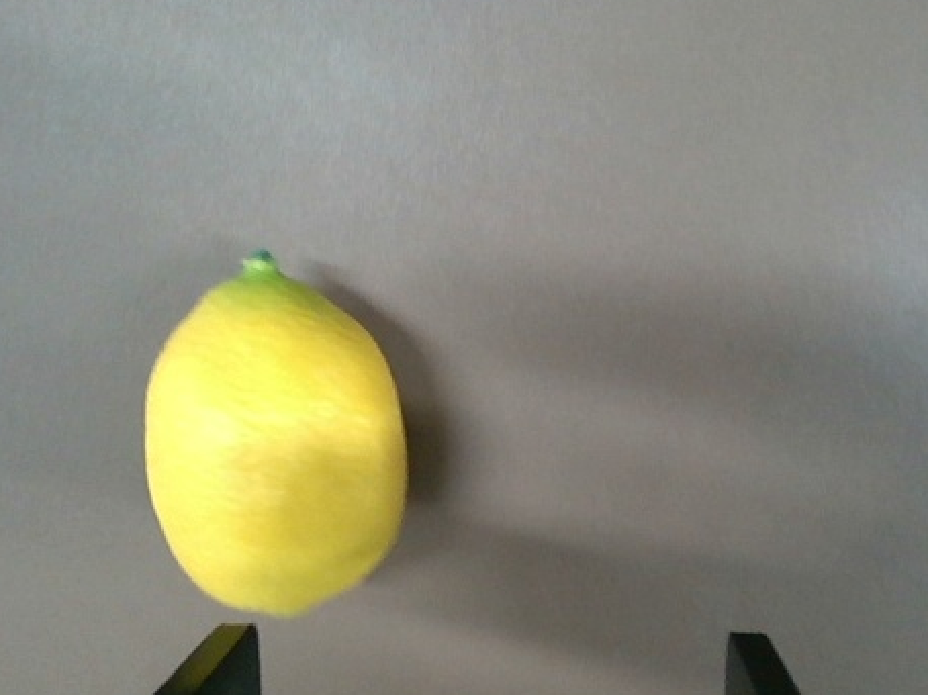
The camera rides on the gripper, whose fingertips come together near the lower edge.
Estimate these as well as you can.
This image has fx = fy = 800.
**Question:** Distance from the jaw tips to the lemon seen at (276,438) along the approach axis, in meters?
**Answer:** 0.02

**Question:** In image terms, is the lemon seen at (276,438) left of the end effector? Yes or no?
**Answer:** yes

